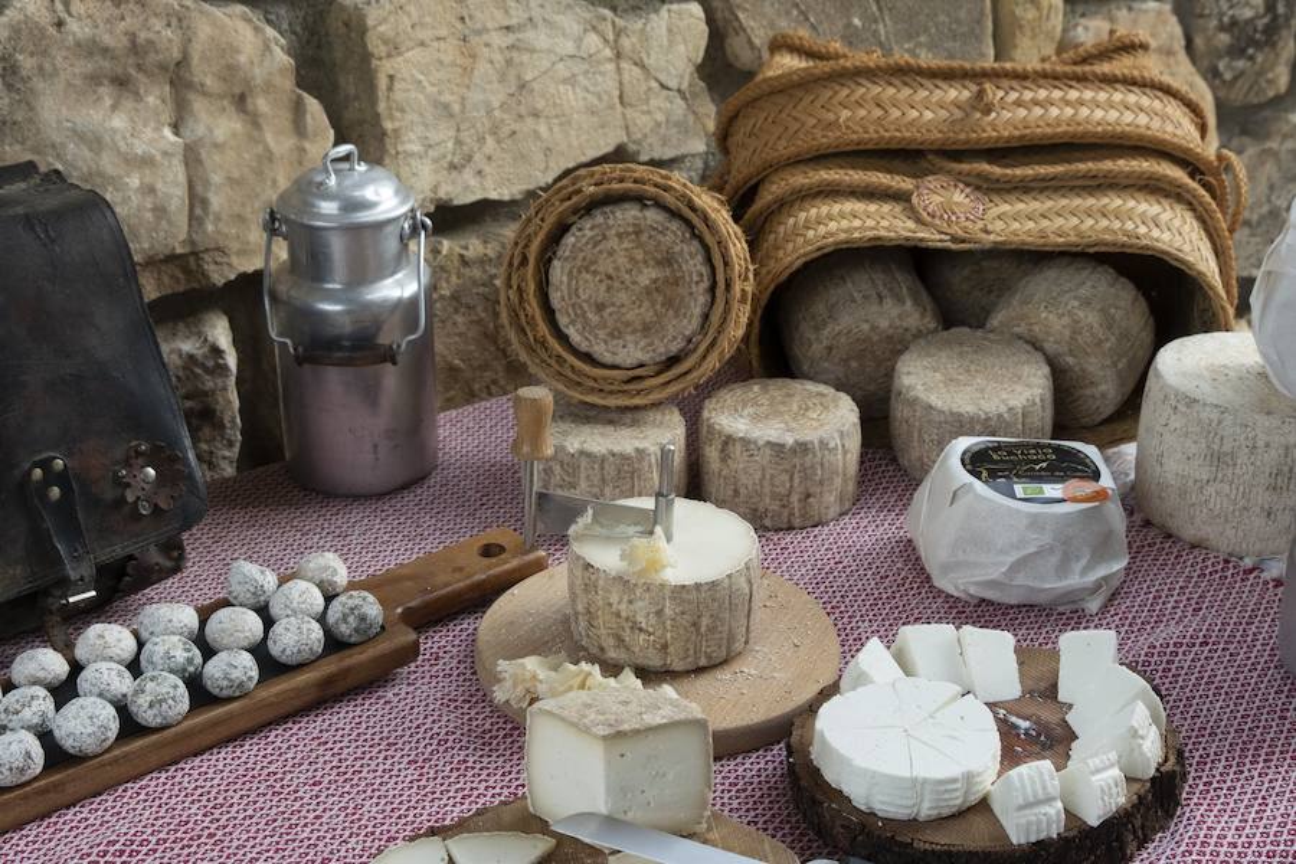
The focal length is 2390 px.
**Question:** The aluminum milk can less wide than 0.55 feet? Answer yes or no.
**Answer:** yes

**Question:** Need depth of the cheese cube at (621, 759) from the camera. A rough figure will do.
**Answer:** 4 feet

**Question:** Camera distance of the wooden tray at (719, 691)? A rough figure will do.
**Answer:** 5 feet

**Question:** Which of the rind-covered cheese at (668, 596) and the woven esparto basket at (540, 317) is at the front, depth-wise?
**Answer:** the rind-covered cheese

